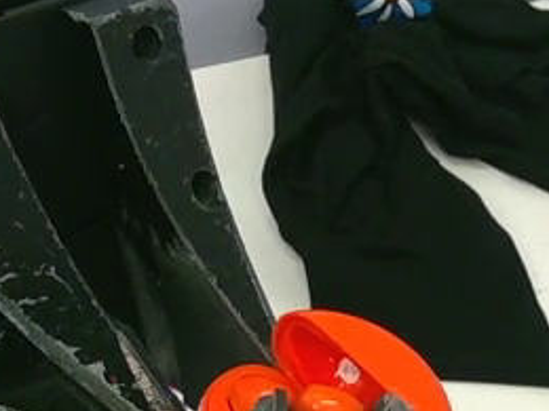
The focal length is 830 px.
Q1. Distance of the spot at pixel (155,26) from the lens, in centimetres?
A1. 17.8 centimetres.

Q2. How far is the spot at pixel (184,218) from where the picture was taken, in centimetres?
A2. 18.1 centimetres.

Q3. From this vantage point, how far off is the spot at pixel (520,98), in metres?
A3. 0.713 metres.

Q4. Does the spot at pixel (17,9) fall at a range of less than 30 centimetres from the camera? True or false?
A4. True.

